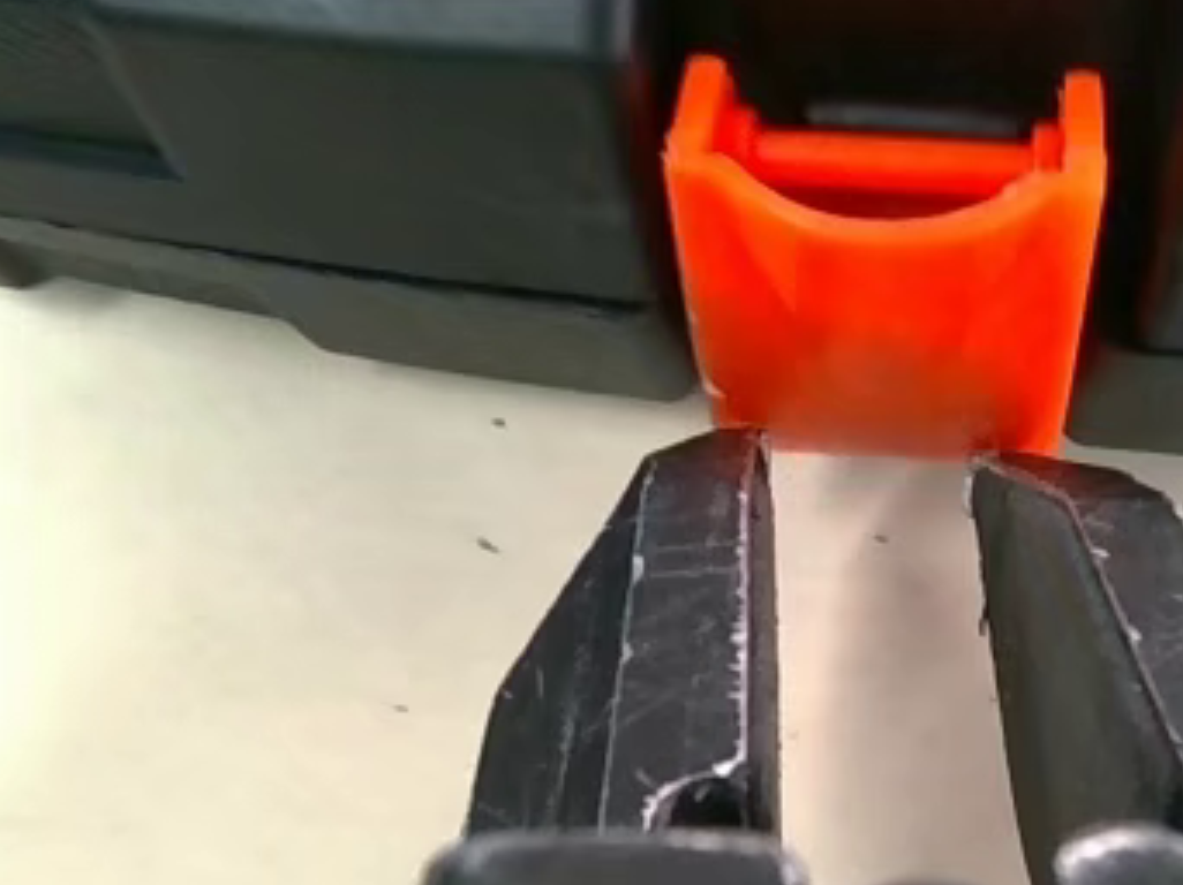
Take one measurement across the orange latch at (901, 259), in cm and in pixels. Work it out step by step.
Actual size ≈ 2.6 cm
Opposite edges: (676, 251), (1094, 267)
Size in pixels = √((1094 - 676)² + (267 - 251)²) = 418 px
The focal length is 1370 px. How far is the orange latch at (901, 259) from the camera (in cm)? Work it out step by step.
Depth = focal length × actual size / size in pixels = 1370 × 2.6 / 418 = 8.5 cm
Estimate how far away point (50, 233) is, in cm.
11.7
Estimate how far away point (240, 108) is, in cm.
9.2
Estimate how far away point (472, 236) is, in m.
0.100
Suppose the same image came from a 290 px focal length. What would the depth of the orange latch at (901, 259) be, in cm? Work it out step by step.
Depth = focal length × actual size / size in pixels = 290 × 2.6 / 418 = 1.8 cm
